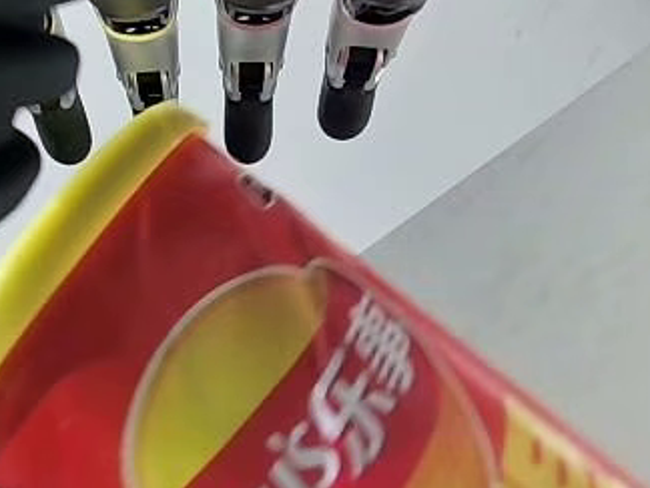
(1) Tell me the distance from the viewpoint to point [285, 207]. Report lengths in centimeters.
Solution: Looks like 10.4 centimeters.
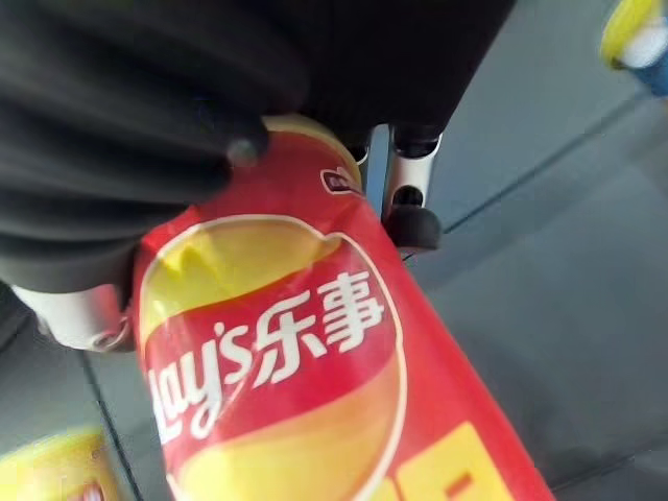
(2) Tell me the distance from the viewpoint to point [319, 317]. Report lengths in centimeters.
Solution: Looks like 6.3 centimeters.
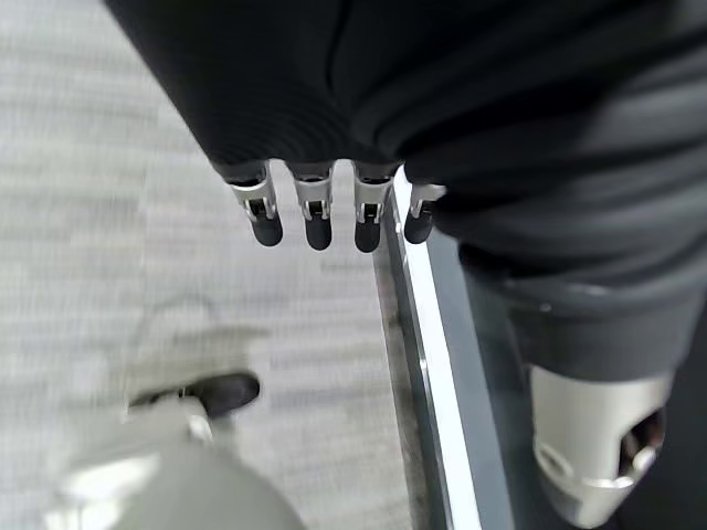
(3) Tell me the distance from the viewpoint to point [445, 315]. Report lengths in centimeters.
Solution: Looks like 55.3 centimeters.
